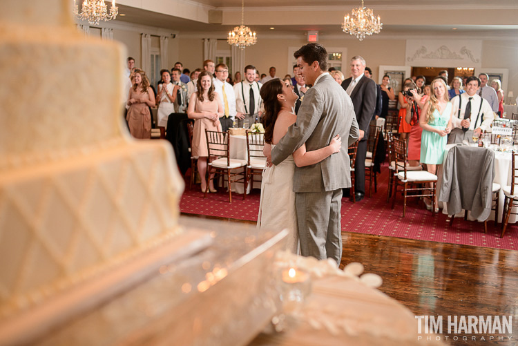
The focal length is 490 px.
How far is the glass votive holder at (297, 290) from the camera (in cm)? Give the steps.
Opposite edges: (293, 266), (293, 311)
Actual size ≈ 13.1 cm
Size in pixels = 311 - 266 = 45 px
Distance = focal length * actual size / size in pixels = 490 * 13.1 / 45 = 142.6 cm
